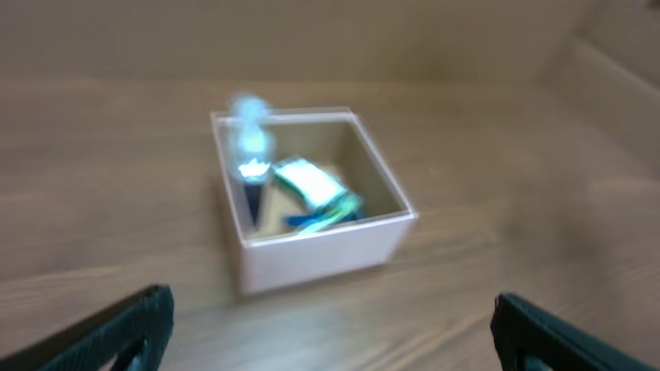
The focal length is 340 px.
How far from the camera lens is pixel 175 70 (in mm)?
593

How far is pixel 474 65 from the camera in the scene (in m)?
0.822

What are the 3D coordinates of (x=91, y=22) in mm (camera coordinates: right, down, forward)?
(-365, -250, 503)

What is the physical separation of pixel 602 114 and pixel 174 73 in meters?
0.969

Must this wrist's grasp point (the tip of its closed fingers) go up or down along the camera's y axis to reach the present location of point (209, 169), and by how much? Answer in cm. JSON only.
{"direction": "up", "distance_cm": 5.8}

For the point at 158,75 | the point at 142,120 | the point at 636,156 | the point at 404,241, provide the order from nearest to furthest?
the point at 404,241 < the point at 142,120 < the point at 158,75 < the point at 636,156

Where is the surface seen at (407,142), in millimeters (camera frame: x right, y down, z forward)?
(137, -79, 602)

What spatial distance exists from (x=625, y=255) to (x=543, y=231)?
143 millimetres

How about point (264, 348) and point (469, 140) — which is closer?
point (264, 348)

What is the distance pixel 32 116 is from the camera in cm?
45.5

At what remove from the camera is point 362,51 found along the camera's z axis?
0.697 m

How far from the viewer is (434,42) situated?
73.5 cm

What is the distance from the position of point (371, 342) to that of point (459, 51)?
2.248 ft

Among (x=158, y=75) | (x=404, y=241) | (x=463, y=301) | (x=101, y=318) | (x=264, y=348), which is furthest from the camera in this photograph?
(x=158, y=75)

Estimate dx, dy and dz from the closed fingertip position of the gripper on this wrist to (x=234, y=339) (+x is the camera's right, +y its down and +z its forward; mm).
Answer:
(-96, 118, 236)

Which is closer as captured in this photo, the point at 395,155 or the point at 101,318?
the point at 101,318

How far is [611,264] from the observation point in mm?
517

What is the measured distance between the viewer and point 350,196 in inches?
18.10

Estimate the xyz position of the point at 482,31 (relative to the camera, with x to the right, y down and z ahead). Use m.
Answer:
(0.339, -0.350, 0.749)

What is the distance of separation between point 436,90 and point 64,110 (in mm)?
689

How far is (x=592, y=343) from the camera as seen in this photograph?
6.5 centimetres

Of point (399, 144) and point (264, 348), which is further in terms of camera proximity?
point (399, 144)

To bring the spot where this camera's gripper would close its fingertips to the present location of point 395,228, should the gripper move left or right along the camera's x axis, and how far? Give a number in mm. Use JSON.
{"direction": "right", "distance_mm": 72}

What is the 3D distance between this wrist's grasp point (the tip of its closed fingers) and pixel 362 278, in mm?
324

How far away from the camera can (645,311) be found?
0.470 meters

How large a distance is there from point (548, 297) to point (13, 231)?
0.645m

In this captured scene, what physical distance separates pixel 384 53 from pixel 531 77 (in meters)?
0.484
